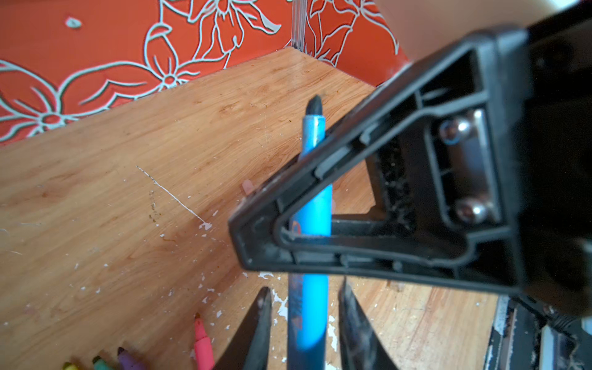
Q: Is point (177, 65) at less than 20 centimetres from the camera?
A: No.
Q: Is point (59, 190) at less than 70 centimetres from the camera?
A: Yes.
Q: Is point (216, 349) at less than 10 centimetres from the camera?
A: No.
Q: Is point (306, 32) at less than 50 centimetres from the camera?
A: No.
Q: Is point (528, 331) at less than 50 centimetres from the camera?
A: Yes.
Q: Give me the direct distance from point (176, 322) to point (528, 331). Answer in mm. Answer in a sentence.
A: As the crow flies, point (176, 322) to point (528, 331) is 413 millimetres.
